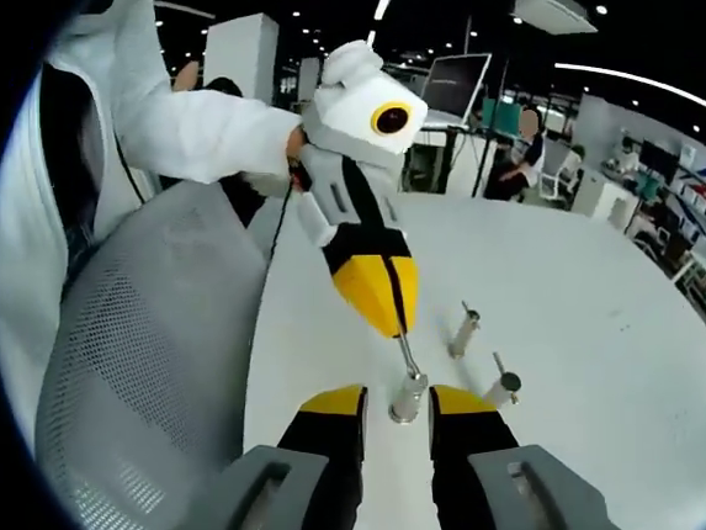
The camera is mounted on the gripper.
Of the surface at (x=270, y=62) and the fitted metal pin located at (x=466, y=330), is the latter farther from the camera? no
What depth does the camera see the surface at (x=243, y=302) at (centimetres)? roughly 31.7 cm
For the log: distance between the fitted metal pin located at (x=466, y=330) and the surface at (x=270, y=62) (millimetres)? roughly 5172 mm
